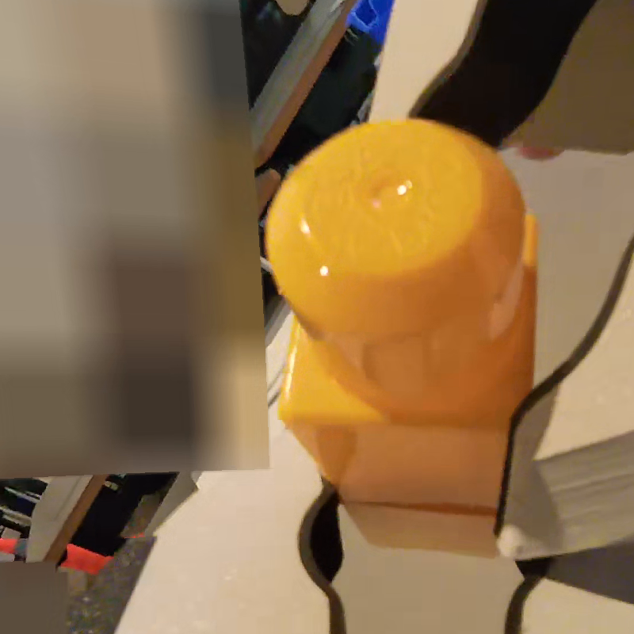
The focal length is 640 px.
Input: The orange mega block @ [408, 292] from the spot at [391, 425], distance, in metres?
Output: Looks like 0.020 m.
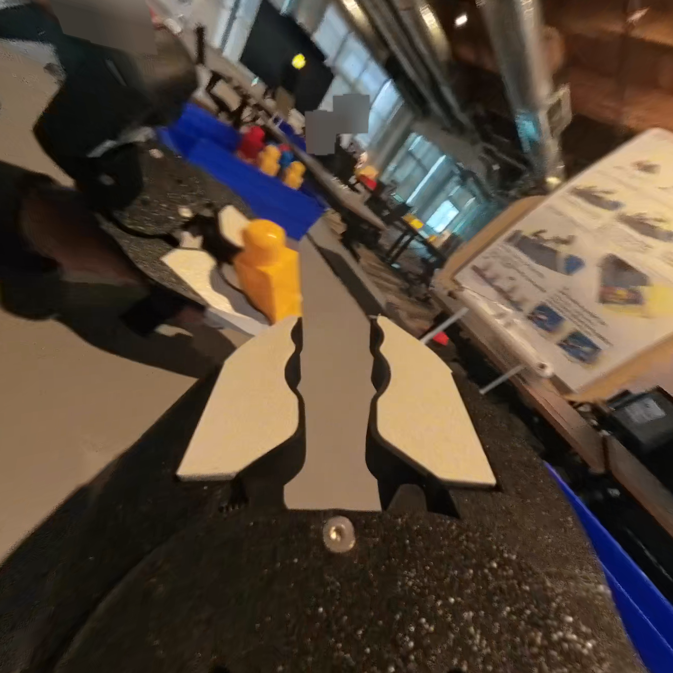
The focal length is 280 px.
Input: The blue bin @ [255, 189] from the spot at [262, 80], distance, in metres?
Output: Looks like 6.233 m.
